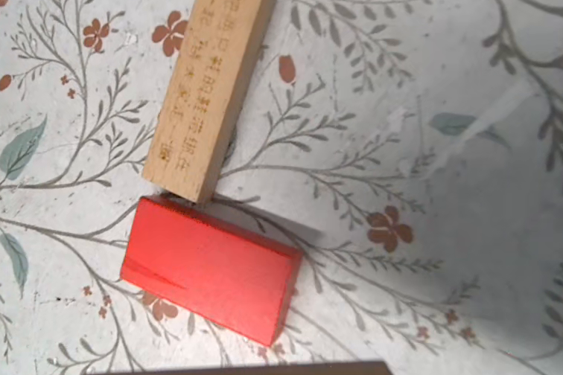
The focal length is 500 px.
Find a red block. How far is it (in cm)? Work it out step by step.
Position in the image: (195, 259)
Edges: (129, 239), (289, 300)
Apparent size = sqrt((289 - 129)^2 + (300 - 239)^2) = 171 px
Physical size ≈ 6.1 cm
Depth = focal length * physical size / apparent size = 500 * 6.1 / 171 = 17.8 cm
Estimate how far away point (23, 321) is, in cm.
21.3
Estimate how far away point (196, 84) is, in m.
0.176
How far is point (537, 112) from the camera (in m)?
0.153
